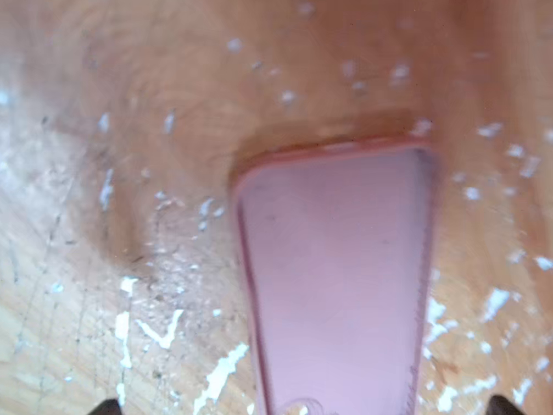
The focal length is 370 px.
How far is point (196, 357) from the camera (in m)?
0.141
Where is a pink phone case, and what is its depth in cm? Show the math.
Location: (333, 288)
Edge pixels: (250, 323), (427, 299)
Span in the image = √((427 - 250)² + (323 - 299)²) = 179 px
Physical span ≈ 7.8 cm
Distance from the camera = focal length · physical span / span in the image = 370 · 7.8 / 179 = 16.1 cm
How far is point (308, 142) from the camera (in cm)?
11.9
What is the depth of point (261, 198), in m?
0.122
